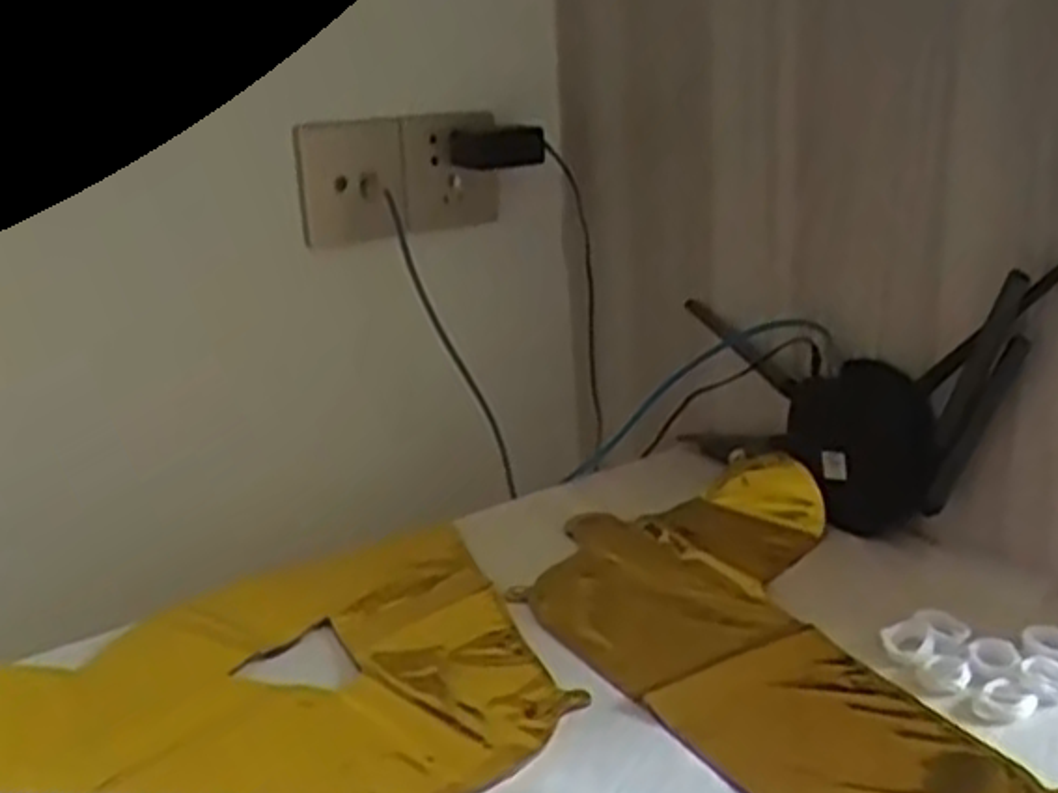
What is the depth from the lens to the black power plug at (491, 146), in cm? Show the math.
Edges: (448, 152), (547, 144)
Actual size parallel to the image plane ~ 7.9 cm
Apparent size = sqrt((547 - 448)**2 + (152 - 144)**2) = 99 px
Focal length ~ 1170 px
Distance = focal length * actual size / apparent size = 1170 * 7.9 / 99 = 93.4 cm
